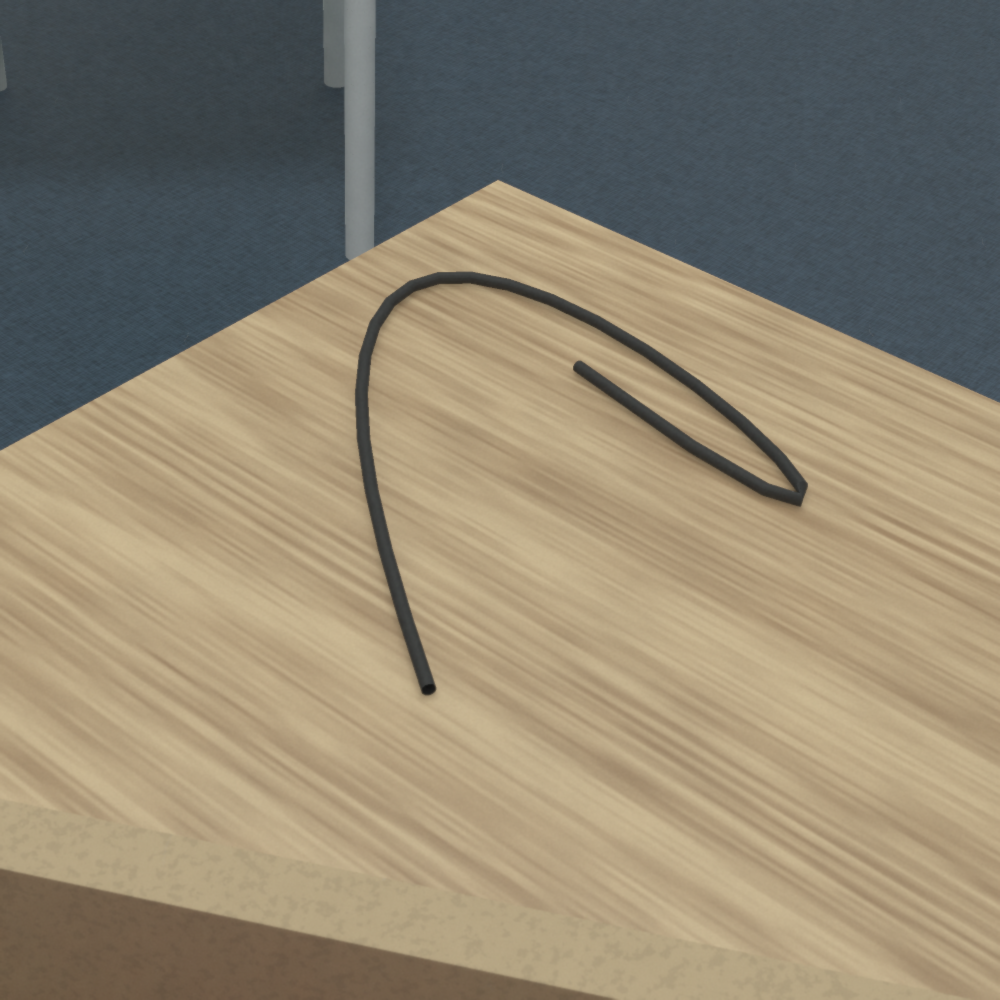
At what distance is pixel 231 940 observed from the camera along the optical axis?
260 mm

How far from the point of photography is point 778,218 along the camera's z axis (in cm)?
188.8

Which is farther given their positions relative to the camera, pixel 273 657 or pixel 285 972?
pixel 273 657

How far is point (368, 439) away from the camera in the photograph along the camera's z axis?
466 millimetres

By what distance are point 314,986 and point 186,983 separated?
2.1 centimetres

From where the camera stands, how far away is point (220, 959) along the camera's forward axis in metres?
0.263

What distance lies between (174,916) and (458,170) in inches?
67.91

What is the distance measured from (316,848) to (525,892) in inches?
1.68

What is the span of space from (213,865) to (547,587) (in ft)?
0.579

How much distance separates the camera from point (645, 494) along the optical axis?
1.504 feet

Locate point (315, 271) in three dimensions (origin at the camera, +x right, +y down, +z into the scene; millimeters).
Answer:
(-178, -220, 1764)

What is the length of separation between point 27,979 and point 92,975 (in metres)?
0.012

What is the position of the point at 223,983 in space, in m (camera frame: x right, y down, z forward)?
(-0.040, 0.070, 0.267)

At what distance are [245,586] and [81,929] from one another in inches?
6.44

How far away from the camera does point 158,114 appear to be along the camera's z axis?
2.003 metres

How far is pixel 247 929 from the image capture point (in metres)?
0.257

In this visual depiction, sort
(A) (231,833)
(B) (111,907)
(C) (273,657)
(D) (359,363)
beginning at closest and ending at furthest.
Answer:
(B) (111,907)
(A) (231,833)
(C) (273,657)
(D) (359,363)

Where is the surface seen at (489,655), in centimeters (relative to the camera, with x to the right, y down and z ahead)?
(-0.2, 3.5, 41.0)

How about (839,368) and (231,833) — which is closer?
(231,833)

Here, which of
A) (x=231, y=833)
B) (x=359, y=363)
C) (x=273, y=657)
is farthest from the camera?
(x=359, y=363)

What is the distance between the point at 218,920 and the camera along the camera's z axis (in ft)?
0.845

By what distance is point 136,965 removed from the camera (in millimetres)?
269
